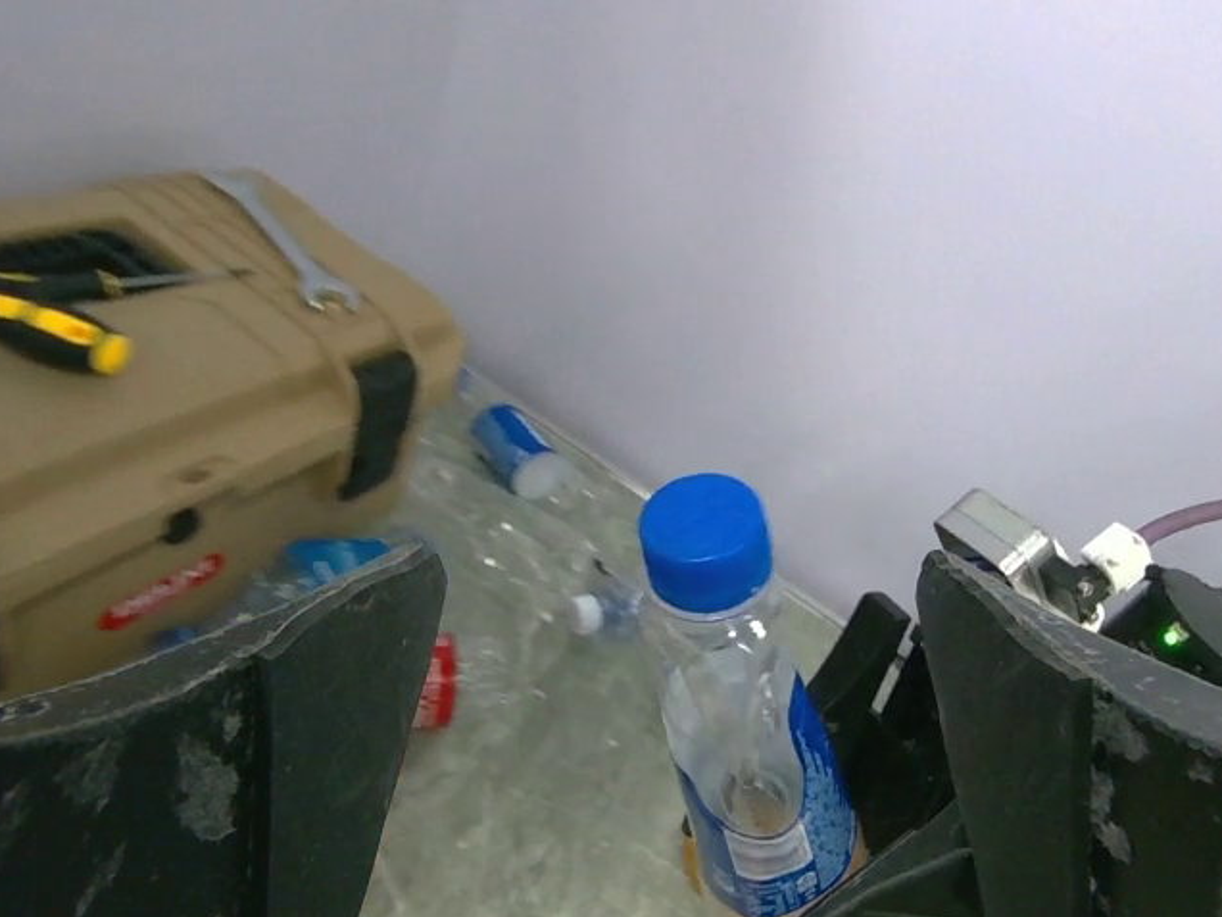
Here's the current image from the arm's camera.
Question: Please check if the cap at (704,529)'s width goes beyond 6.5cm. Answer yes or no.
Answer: no

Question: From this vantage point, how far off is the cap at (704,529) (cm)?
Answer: about 18.6cm

